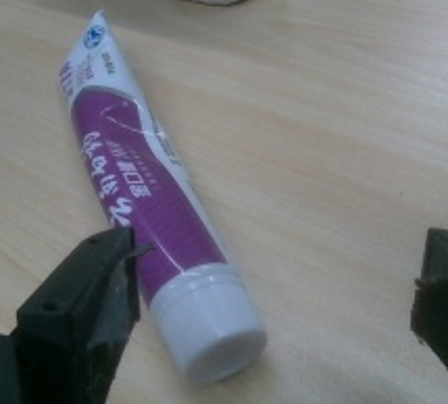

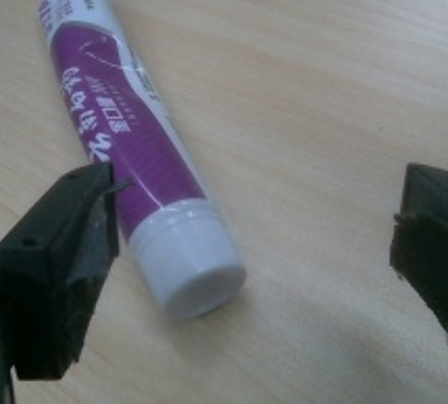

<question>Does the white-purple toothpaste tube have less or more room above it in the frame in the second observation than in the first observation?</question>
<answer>Less.</answer>
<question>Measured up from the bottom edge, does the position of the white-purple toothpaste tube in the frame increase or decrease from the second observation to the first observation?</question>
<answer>Decrease.</answer>
